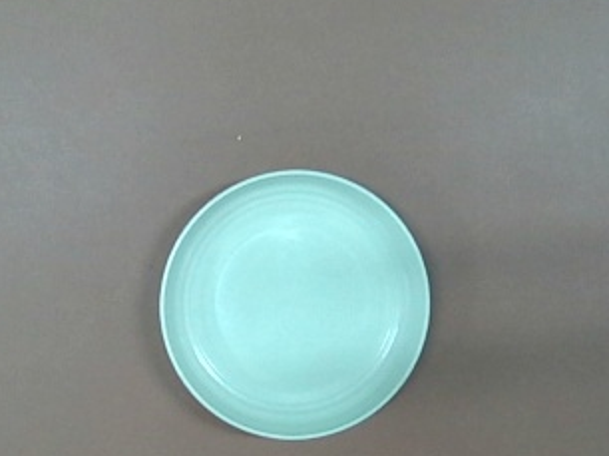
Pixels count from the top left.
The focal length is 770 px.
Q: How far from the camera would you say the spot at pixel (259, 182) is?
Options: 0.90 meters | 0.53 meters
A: 0.53 meters
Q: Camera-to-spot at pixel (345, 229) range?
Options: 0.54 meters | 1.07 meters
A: 0.54 meters
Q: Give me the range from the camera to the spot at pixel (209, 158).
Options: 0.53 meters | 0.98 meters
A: 0.53 meters
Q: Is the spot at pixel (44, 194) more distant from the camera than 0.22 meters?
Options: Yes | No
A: Yes
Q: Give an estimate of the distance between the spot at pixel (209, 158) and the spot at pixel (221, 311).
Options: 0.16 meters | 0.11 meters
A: 0.11 meters
